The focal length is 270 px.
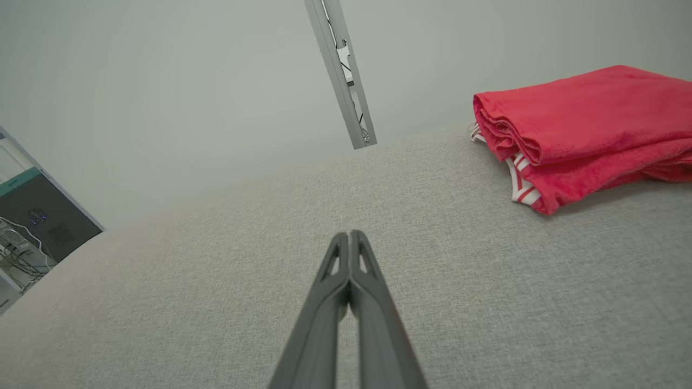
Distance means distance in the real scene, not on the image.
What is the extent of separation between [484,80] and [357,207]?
56.4cm

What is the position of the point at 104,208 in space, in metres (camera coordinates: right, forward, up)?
(-0.832, 0.902, 0.025)

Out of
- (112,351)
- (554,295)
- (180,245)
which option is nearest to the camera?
(554,295)

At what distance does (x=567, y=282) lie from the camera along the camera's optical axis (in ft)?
0.526

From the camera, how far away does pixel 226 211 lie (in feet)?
1.282

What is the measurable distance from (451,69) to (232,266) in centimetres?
64.0

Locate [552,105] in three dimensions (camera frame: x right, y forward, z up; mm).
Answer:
(186, 234, 99)

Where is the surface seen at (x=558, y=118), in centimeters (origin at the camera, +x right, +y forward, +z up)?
(17.6, 21.5, 8.0)

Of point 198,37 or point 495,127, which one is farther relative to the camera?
point 198,37

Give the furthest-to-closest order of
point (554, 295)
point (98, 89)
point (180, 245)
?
point (98, 89)
point (180, 245)
point (554, 295)

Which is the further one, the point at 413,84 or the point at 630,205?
the point at 413,84

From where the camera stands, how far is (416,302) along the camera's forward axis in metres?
0.179

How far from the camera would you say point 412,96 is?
66.4 cm

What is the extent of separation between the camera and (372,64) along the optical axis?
628 millimetres

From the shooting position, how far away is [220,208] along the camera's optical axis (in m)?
0.411

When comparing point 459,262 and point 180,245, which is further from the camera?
point 180,245

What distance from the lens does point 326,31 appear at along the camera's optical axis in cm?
59.2

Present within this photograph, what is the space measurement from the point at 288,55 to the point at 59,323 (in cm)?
63.3

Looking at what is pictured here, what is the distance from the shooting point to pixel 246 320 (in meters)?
0.213

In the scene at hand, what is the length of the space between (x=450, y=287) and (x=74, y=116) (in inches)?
40.29

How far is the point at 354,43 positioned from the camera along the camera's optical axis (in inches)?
23.81

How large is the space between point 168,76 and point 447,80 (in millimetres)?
685

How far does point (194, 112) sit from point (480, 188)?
2.425 feet
